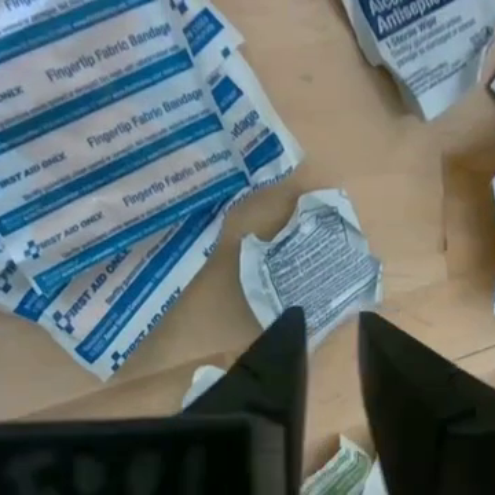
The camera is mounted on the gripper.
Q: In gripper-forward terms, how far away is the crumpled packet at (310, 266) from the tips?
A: 2.2 centimetres.
